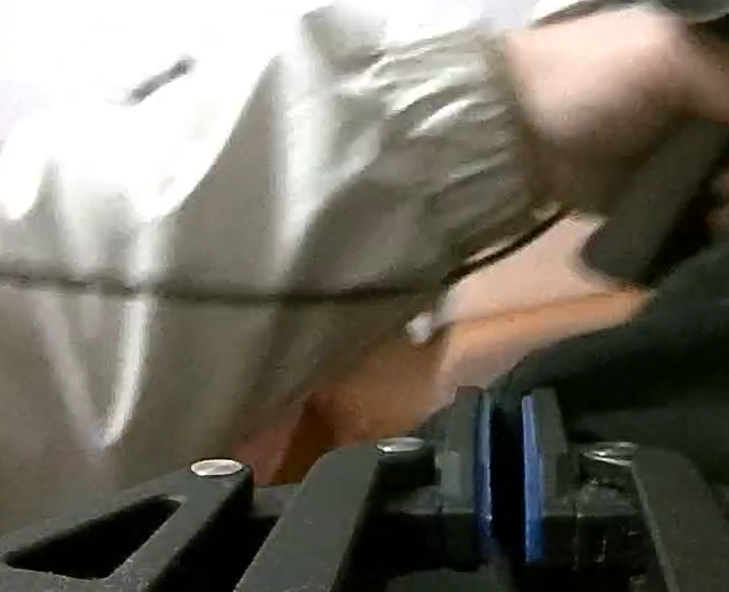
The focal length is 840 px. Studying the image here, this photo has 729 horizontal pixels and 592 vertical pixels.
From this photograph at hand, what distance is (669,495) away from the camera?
79mm

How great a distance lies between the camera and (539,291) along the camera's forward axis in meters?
0.40

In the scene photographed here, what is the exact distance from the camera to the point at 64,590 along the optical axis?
0.07 meters

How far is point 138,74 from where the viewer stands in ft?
5.63

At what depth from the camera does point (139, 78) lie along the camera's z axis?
172.1cm

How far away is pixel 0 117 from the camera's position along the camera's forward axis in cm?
184.1

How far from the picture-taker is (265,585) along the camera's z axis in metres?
0.07
